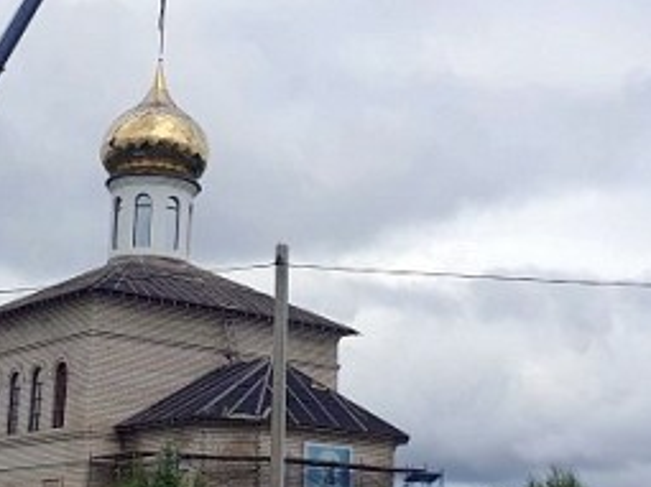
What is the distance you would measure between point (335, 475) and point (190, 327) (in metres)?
5.67

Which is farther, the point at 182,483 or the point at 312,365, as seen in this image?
the point at 312,365

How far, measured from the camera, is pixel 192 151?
36.0 metres

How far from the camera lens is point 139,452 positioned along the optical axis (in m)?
30.1

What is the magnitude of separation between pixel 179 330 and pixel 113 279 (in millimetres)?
1994

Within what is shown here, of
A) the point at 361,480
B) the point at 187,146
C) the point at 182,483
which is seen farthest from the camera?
the point at 187,146

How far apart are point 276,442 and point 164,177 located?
2488 cm

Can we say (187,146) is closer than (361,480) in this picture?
No

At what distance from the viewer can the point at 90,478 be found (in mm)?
30809

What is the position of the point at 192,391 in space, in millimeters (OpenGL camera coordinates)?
(-3016, -3350, -31336)

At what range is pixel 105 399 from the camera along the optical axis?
103 feet

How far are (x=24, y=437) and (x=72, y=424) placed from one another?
215cm

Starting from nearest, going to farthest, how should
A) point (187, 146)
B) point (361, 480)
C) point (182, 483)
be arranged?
point (182, 483) → point (361, 480) → point (187, 146)

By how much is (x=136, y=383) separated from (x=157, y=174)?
21.4ft

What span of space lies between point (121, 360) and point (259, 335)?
12.4 feet

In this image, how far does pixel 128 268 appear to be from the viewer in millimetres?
34211

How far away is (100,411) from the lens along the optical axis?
1228 inches

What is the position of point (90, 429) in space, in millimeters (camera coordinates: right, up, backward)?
(-5290, -4193, -31032)

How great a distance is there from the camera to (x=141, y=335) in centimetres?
3205

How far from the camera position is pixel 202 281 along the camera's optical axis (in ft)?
114

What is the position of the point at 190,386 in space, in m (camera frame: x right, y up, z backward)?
(-3.13, -3.29, -31.89)

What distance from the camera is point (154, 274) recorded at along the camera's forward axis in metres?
34.0
